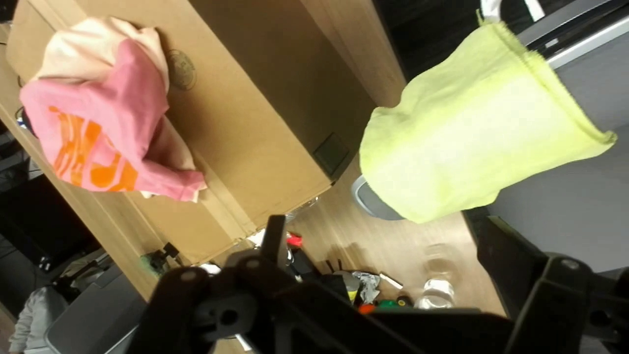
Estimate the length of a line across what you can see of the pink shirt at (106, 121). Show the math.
True span ≈ 21.8 cm
Edges: (76, 24), (128, 191)
Apparent span = √((128 − 76)² + (191 − 24)²) = 175 px
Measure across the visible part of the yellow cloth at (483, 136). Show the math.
True span ≈ 15.5 cm
Edges: (401, 216), (553, 70)
Apparent span = √((553 − 401)² + (216 − 70)²) = 211 px
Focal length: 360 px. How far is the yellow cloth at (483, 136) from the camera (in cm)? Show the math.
Distance from the camera = focal length × true span / apparent span = 360 × 15.5 / 211 = 26.4 cm
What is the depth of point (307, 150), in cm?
43.9
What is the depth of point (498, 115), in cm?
25.1
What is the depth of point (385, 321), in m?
0.09
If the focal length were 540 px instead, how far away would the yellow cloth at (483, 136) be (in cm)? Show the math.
Distance from the camera = focal length × true span / apparent span = 540 × 15.5 / 211 = 39.7 cm
